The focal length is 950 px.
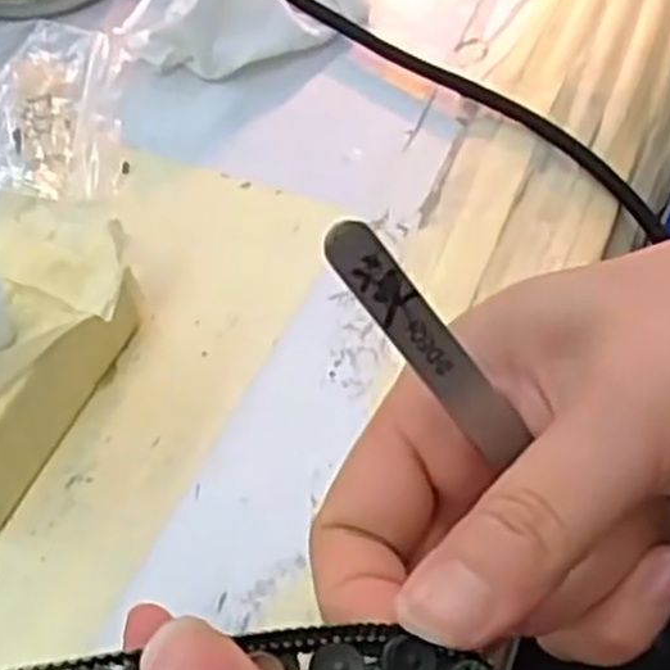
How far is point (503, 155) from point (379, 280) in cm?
16.4

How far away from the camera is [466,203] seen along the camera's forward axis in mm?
308

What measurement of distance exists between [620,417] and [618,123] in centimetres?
18.5

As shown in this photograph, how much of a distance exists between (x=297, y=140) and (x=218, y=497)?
136 mm

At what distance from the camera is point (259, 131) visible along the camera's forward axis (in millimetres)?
333

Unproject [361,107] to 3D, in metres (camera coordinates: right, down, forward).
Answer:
(0.009, -0.079, 0.339)

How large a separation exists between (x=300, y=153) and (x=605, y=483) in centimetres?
19.4

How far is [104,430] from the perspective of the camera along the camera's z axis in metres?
0.263

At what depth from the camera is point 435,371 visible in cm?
17.7

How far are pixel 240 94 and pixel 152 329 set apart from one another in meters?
0.104

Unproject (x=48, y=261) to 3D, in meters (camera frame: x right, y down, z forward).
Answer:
(-0.077, -0.020, 0.255)

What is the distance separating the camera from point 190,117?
13.25 inches

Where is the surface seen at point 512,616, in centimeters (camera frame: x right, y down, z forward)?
(3.0, 4.8, 15.9)

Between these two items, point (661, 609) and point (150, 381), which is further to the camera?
point (150, 381)

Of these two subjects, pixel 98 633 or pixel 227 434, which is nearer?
pixel 98 633

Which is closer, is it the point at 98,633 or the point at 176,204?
the point at 98,633

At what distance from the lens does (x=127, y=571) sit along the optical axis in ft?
0.782

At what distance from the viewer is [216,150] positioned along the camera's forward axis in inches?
12.87

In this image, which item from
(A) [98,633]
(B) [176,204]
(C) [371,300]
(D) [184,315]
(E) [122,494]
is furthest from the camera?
(B) [176,204]

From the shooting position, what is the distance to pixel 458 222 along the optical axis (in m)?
0.303

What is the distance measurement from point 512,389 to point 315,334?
0.345 ft

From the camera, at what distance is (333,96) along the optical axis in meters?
0.342

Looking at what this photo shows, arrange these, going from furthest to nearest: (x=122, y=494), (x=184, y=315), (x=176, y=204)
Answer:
(x=176, y=204) → (x=184, y=315) → (x=122, y=494)
